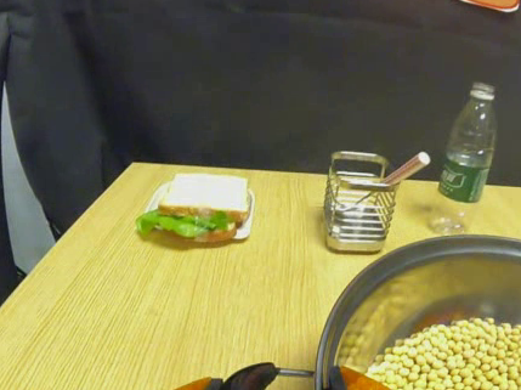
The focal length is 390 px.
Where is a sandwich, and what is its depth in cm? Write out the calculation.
Position in the image: (202, 207)
Opposite edges: (157, 205), (249, 210)
Size in pixels = sqrt((249 - 157)**2 + (210 - 205)**2) = 92 px
Real size ~ 10.7 cm
Distance from the camera = focal length * real size / size in pixels = 390 * 10.7 / 92 = 45.4 cm
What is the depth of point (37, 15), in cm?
58.8
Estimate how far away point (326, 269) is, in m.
0.424
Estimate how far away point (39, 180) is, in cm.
70.6
